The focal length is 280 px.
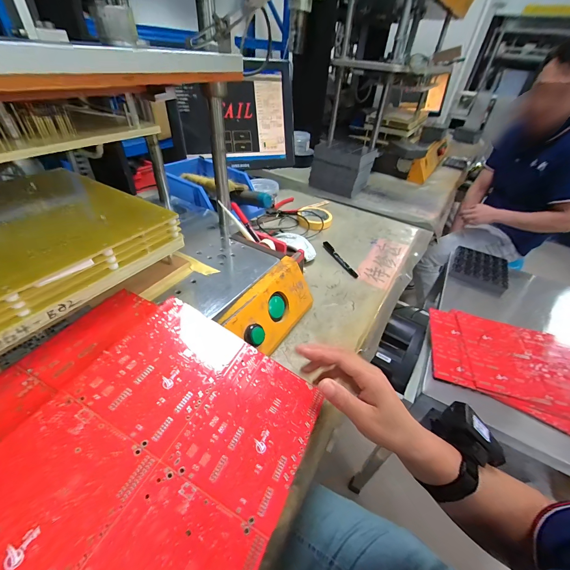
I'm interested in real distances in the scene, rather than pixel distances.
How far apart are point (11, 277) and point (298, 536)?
0.51m

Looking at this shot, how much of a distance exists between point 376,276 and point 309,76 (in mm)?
930

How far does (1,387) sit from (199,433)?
7.70 inches

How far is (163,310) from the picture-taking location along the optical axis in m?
0.31

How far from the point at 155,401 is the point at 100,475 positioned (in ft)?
0.20

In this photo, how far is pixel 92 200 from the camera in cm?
39.7

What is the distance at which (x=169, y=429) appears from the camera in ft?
0.78

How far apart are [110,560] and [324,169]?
0.96 m

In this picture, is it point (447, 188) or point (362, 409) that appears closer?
point (362, 409)

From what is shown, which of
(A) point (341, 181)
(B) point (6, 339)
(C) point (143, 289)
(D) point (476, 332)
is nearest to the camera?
(B) point (6, 339)

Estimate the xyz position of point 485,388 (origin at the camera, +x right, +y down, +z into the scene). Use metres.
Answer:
(0.380, 0.196, 0.521)

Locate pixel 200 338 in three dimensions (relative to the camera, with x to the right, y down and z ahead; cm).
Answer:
(-9.2, 5.8, 30.0)

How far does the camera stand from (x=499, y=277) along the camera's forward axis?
746 mm

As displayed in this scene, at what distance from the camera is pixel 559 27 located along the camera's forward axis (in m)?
1.33

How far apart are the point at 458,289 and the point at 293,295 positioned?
635 millimetres

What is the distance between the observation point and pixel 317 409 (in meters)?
0.29

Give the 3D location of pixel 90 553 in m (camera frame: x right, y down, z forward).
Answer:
(-0.129, 0.178, 0.183)

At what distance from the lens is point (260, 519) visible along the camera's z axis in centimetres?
21.8

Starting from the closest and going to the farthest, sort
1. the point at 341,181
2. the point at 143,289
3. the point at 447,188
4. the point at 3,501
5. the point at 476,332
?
the point at 3,501 → the point at 143,289 → the point at 476,332 → the point at 341,181 → the point at 447,188

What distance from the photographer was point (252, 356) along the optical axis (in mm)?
303

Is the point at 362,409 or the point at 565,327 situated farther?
the point at 565,327

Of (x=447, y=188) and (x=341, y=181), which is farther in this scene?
(x=447, y=188)

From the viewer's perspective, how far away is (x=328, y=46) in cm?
96.1
